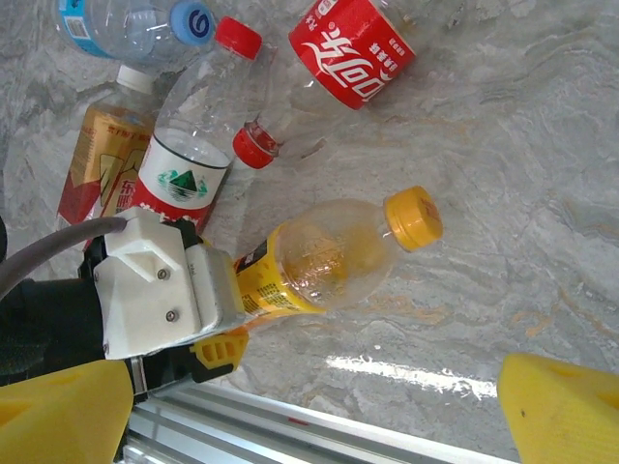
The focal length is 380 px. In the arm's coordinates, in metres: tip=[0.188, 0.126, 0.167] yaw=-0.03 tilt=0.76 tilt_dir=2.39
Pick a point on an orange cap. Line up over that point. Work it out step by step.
Orange cap: pixel (411, 213)
Where the gripper would land: (468, 297)
Gap right in the picture ≈ -0.008 m
Gap up in the picture ≈ 0.047 m
Picture right, in the arm's axes = (cos(yaw), sin(yaw)) = (cos(-0.03), sin(-0.03)) = (1.000, -0.030)
Picture up, in the arm's axes = (-sin(yaw), cos(yaw)) = (0.030, 1.000)
Move = gap right × picture right + gap up × picture up = -0.008 × (1.000, -0.030) + 0.047 × (0.030, 1.000) = (-0.007, 0.047) m
Goal = tip + move = (0.188, 0.126) + (-0.007, 0.047) = (0.181, 0.173) m
Distance to move = √((-0.007)² + 0.047²) = 0.048 m
Lined up to begin with (within 0.02 m)? 0.048 ≥ 0.02, so no
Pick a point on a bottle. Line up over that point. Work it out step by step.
Bottle: pixel (323, 261)
Where the gripper would land: (468, 297)
Gap right in the picture ≈ -0.055 m
Gap up in the picture ≈ 0.024 m
Picture right, in the arm's axes = (cos(yaw), sin(yaw)) = (cos(-0.03), sin(-0.03)) = (1.000, -0.030)
Picture up, in the arm's axes = (-sin(yaw), cos(yaw)) = (0.030, 1.000)
Move = gap right × picture right + gap up × picture up = -0.055 × (1.000, -0.030) + 0.024 × (0.030, 1.000) = (-0.054, 0.026) m
Goal = tip + move = (0.188, 0.126) + (-0.054, 0.026) = (0.134, 0.152) m
Distance to move = √((-0.054)² + 0.026²) = 0.060 m
Lined up to begin with (within 0.02 m)? 0.060 ≥ 0.02, so no
